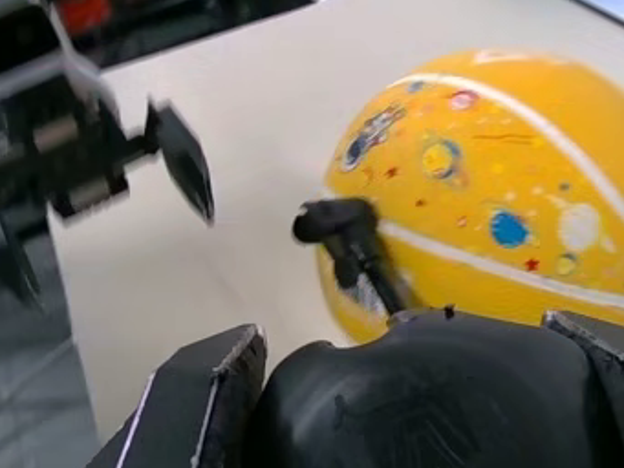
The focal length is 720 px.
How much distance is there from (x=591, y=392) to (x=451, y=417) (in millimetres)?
17

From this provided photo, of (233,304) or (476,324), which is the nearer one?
(476,324)

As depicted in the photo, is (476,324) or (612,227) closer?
(476,324)

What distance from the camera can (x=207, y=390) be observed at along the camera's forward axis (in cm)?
7.3

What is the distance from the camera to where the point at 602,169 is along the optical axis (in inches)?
10.63

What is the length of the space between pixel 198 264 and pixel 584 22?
44.5 cm

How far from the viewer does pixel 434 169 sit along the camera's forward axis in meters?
0.28

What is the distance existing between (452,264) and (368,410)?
207 mm

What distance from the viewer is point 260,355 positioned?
0.304ft

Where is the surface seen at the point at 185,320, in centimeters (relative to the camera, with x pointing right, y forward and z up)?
(-8.1, 46.0, -5.6)

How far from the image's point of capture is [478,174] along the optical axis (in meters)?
0.27

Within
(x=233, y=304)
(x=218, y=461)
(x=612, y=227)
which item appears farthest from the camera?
(x=233, y=304)

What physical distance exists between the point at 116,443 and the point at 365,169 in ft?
0.80

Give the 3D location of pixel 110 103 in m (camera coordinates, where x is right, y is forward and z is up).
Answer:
(-0.094, 0.345, 0.061)

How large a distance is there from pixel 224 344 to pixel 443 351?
0.087 ft

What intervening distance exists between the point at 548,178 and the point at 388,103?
0.08 m

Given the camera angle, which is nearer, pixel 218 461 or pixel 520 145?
pixel 218 461

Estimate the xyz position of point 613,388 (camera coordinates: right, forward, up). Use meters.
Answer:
(0.032, 0.074, -0.016)

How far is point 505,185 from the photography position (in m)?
0.27

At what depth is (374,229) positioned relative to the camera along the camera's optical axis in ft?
0.93

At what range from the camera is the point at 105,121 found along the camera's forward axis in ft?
1.12

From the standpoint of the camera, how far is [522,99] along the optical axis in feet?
0.93

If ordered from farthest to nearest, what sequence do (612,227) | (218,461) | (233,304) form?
1. (233,304)
2. (612,227)
3. (218,461)
